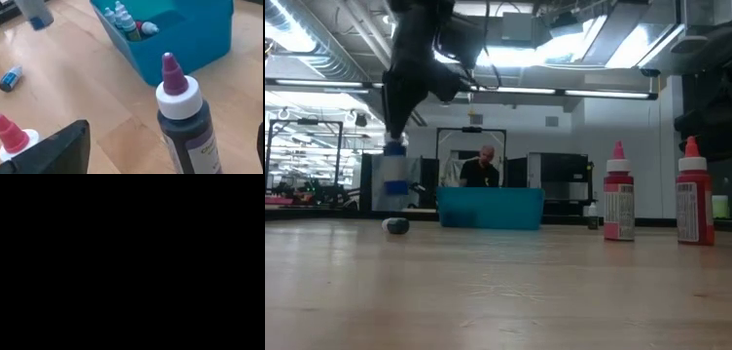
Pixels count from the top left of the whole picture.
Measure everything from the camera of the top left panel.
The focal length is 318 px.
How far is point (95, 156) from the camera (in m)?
0.301
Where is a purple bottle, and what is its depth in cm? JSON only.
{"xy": [187, 147], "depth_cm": 20.2}
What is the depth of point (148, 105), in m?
0.338
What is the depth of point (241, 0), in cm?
45.9
